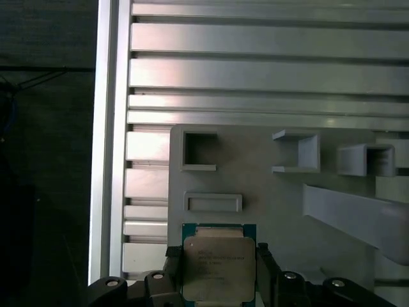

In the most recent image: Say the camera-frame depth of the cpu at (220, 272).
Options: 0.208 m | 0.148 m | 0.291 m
0.148 m
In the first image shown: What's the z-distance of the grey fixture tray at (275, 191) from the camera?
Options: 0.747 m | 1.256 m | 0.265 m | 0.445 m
0.265 m
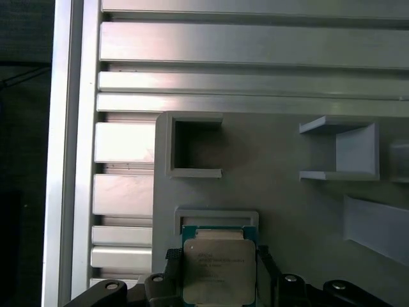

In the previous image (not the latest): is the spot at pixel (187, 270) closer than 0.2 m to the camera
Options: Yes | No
Yes
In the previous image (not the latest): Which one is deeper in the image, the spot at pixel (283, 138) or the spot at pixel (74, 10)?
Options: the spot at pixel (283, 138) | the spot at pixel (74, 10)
the spot at pixel (74, 10)
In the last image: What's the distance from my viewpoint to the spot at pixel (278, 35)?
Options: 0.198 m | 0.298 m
0.198 m
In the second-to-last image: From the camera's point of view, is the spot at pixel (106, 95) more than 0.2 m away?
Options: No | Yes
Yes
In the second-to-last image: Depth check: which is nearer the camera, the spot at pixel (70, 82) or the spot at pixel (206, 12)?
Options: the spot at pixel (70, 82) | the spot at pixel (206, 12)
the spot at pixel (206, 12)
